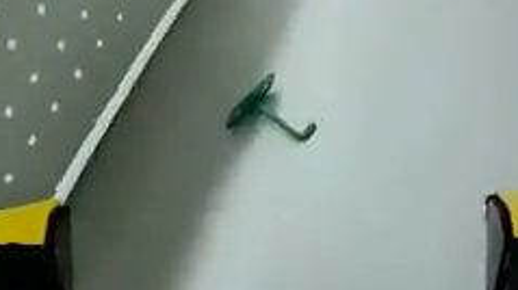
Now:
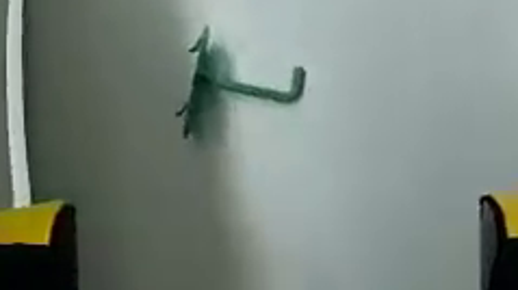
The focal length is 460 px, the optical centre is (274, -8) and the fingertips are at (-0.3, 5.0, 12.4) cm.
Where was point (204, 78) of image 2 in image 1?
[255, 106]
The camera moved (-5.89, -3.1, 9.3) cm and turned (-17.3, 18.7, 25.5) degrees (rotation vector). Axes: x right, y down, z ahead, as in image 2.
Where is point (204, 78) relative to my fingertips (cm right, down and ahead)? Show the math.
Match in image 1: (255, 106)
Lens distortion: small
With the camera's turn undone = (255, 106) rotated by (17.3, -18.7, -25.5) degrees = (127, 1)
Shift in x = 127 - 204 = -77 px
Pixels from centre = 127 - 274 = -147 px
Depth = (focal length * move right - pixels from centre * move ahead) / shift = (460 * (-5.89) - (-147) * 9.3) / (-77) = (-2709.4 - (-1367.1)) / (-77) = -1342.3 / (-77) = 17.4 cm
Right of the camera = (x - centre x) * depth / focal length = (204 - 274) * 17.4 / 460 = -2.6 cm
Down from the camera = (y - centre y) * depth / focal length = (78 - (-8)) * 17.4 / 460 = 3.3 cm
From the fingertips = (right, down, depth) - fingertips = (-2.6, 3.3, 17.4) - (-0.3, 5.0, 12.4) = (-2.3, -1.7, 5.0) cm
Between the fingers? no
